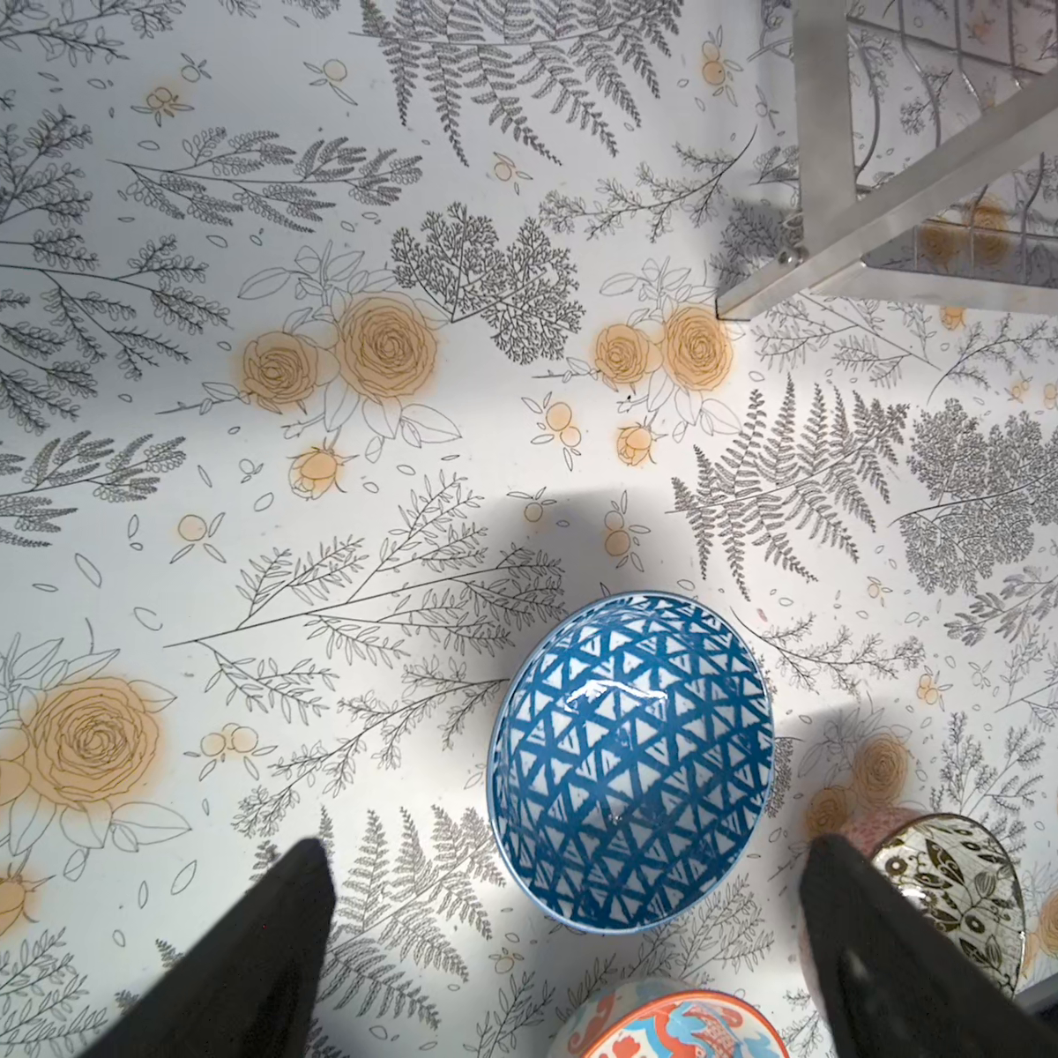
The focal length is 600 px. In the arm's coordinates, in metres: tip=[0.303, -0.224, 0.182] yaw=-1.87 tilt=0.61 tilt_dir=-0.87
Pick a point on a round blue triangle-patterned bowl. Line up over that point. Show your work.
Round blue triangle-patterned bowl: pixel (632, 751)
Where the gripper would land: (422, 669)
Error right in the picture ≈ 0.092 m
Error up in the picture ≈ -0.040 m
Picture right, in the arm's axes = (cos(yaw), sin(yaw)) = (cos(-1.87), sin(-1.87)) = (-0.295, -0.956)
Picture up, in the arm's axes = (-sin(yaw), cos(yaw)) = (0.956, -0.295)
Move = error right × picture right + error up × picture up = 0.092 × (-0.295, -0.956) + (-0.040) × (0.956, -0.295) = (-0.065, -0.076) m
Target = tip + move = (0.303, -0.224) + (-0.065, -0.076) = (0.238, -0.300) m
Distance to move = √((-0.065)² + (-0.076)²) = 0.100 m
Already lined up (within 0.02 m)? 0.100 ≥ 0.02, so no
